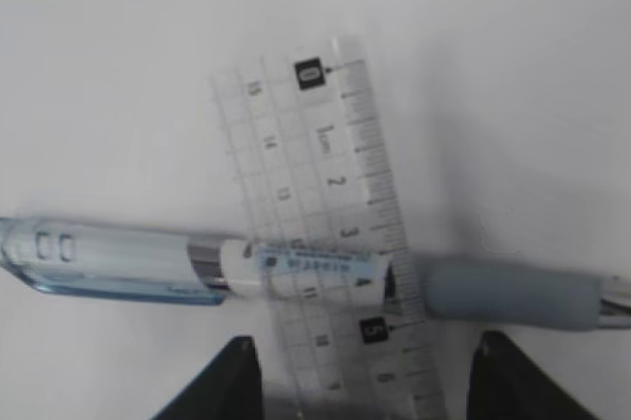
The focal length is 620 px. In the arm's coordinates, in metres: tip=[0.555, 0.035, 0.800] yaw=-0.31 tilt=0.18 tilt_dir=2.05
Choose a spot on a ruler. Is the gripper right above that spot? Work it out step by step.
Ruler: pixel (338, 283)
Where the gripper would land: (364, 339)
Error right in the picture: about -0.005 m
Error up in the picture: about 0.014 m
Picture right, in the arm's axes = (cos(yaw), sin(yaw)) = (cos(-0.31), sin(-0.31)) = (0.952, -0.305)
Picture up, in the arm's axes = (-sin(yaw), cos(yaw)) = (0.305, 0.952)
Move = error right * picture right + error up * picture up = -0.005 * (0.952, -0.305) + 0.014 * (0.305, 0.952) = (0.000, 0.015) m
Target = tip + move = (0.555, 0.035) + (0.000, 0.015) = (0.555, 0.050) m
Length of the move = sqrt(0.000^2 + 0.015^2) = 0.015 m
Lined up (within 0.02 m)? 0.015 < 0.02, so yes
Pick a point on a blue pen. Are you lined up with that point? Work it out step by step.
Blue pen: pixel (314, 278)
Where the gripper would land: (364, 339)
Error right in the picture: about -0.010 m
Error up in the picture: about 0.015 m
Picture right, in the arm's axes = (cos(yaw), sin(yaw)) = (cos(-0.31), sin(-0.31)) = (0.952, -0.305)
Picture up, in the arm's axes = (-sin(yaw), cos(yaw)) = (0.305, 0.952)
Move = error right * picture right + error up * picture up = -0.010 * (0.952, -0.305) + 0.015 * (0.305, 0.952) = (-0.005, 0.017) m
Target = tip + move = (0.555, 0.035) + (-0.005, 0.017) = (0.550, 0.052) m
Length of the move = sqrt((-0.005)^2 + 0.017^2) = 0.018 m
Lined up (within 0.02 m)? 0.018 < 0.02, so yes
